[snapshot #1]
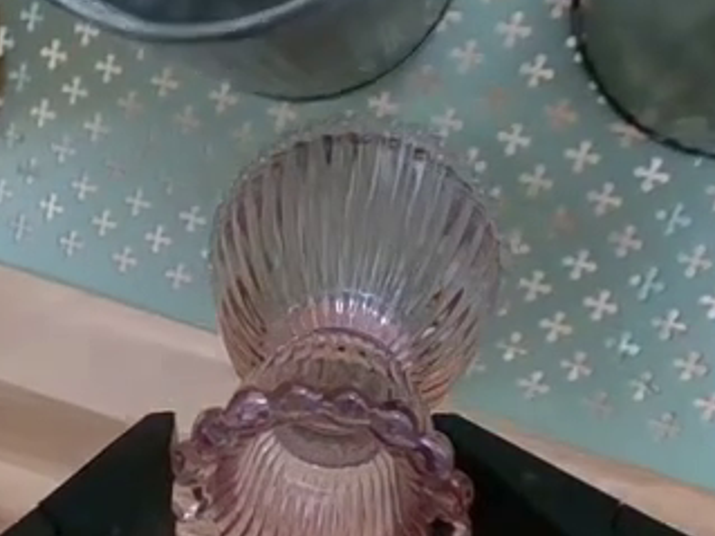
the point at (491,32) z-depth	7 in
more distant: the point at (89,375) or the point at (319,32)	The point at (89,375)
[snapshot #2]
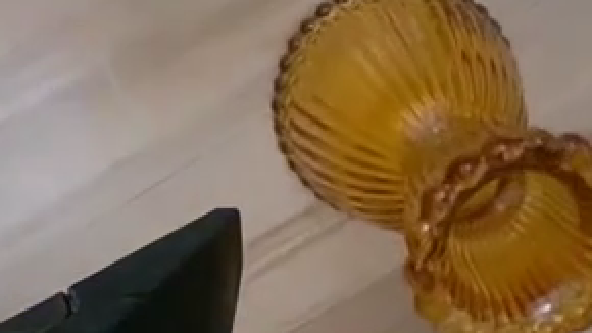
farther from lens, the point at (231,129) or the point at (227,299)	The point at (231,129)
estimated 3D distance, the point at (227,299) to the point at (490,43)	4 in
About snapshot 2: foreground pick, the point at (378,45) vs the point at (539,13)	The point at (378,45)
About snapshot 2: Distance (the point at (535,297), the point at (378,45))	3 in
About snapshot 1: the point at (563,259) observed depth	7 in
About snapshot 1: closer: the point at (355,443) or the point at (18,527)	The point at (18,527)
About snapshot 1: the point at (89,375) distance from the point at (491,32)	10 in
